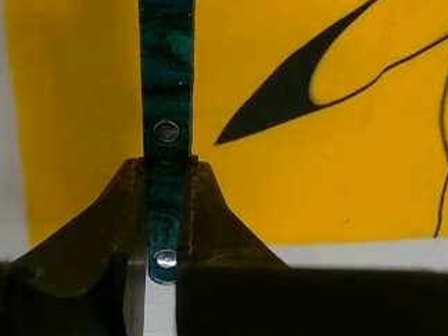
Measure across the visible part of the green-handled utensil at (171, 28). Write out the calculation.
Real size ≈ 1.1 cm
Opposite edges: (140, 28), (193, 28)
Apparent size = 193 − 140 = 53 px
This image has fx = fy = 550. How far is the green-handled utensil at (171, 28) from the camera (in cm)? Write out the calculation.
Depth = focal length × real size / apparent size = 550 × 1.1 / 53 = 11.4 cm
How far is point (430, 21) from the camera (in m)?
0.19
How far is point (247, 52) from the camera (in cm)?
18.9
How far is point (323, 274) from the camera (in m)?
0.03
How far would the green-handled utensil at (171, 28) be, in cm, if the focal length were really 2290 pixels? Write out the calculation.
Depth = focal length × real size / apparent size = 2290 × 1.1 / 53 = 47.5 cm
